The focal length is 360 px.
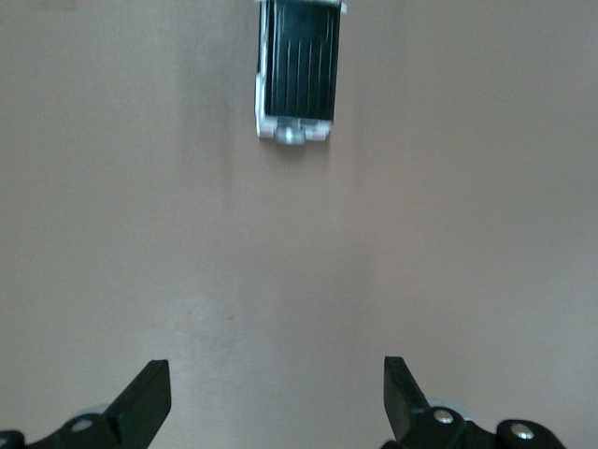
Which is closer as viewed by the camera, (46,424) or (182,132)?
(182,132)

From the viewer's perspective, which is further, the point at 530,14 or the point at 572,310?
the point at 572,310

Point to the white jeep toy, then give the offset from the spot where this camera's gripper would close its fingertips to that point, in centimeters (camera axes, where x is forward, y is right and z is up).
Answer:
(297, 84), offset (5.6, 0.8, 15.0)

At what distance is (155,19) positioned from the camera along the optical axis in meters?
0.23

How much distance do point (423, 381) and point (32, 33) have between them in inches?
15.45

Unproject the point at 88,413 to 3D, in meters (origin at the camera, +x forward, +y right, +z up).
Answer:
(0.109, -0.065, -0.056)

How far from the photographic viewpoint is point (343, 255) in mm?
288

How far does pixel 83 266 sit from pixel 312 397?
0.686 ft

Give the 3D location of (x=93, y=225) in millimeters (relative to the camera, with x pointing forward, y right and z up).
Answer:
(254, -147, 2)

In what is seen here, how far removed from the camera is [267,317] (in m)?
0.29

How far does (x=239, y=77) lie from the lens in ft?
0.82

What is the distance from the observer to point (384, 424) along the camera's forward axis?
32.5cm

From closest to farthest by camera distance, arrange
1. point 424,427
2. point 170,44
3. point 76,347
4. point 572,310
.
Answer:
1. point 424,427
2. point 170,44
3. point 76,347
4. point 572,310

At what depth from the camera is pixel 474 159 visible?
28.9cm

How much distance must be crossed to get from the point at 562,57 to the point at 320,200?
0.22 m

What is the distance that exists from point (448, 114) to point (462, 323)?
17.8cm

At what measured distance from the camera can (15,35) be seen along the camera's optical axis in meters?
0.23

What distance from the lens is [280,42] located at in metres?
0.21
